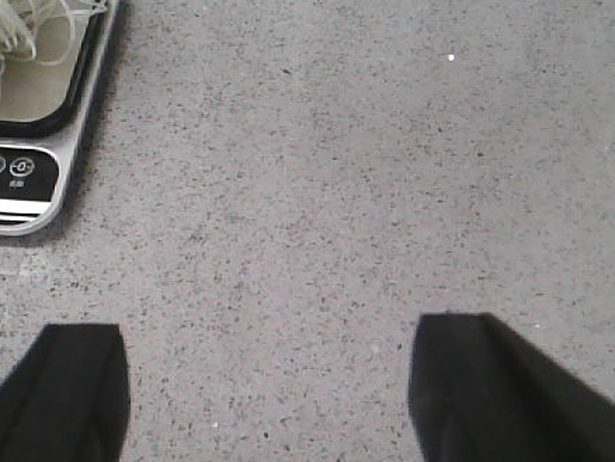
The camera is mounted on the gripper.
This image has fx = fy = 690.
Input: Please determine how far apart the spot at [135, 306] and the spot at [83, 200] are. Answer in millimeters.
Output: Roughly 71 mm.
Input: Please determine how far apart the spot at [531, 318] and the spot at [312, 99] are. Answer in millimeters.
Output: Roughly 174 mm.
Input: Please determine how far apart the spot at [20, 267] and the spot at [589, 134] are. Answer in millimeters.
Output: Roughly 326 mm.
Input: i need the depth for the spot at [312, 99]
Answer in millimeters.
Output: Roughly 417 mm.
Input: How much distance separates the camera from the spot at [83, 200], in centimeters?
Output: Roughly 36.1 cm.
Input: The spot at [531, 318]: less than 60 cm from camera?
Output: Yes.
